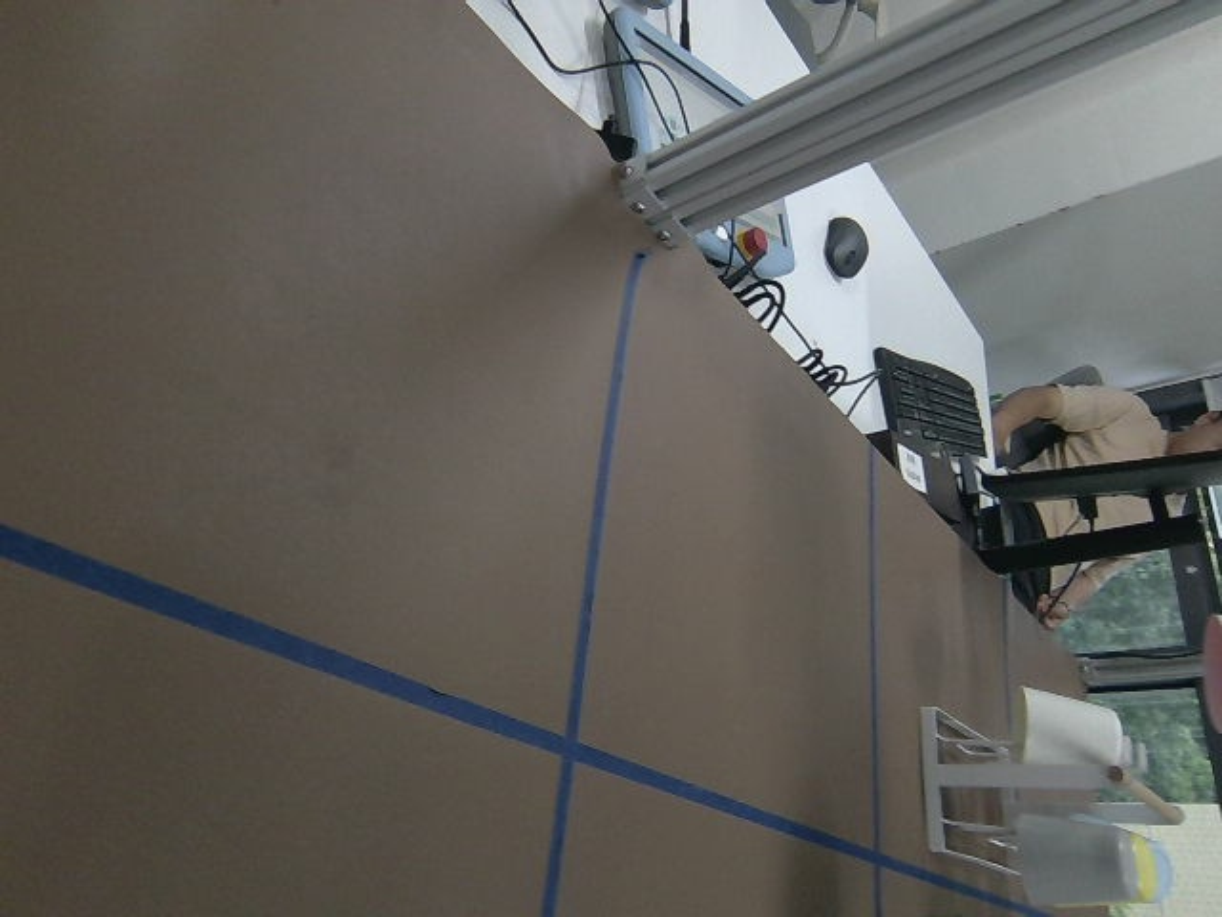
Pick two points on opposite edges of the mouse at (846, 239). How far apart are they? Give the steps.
Real span ~ 8.6 cm
Opposite edges: (846, 218), (846, 277)
Span in the image = 277 - 218 = 59 px
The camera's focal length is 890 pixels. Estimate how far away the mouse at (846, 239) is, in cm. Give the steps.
Distance = focal length * real span / span in the image = 890 * 8.6 / 59 = 129.7 cm
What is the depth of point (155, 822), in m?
0.309
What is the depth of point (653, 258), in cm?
65.4
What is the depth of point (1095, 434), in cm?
242.8
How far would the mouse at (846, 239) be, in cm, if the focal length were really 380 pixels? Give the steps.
Distance = focal length * real span / span in the image = 380 * 8.6 / 59 = 55.4 cm
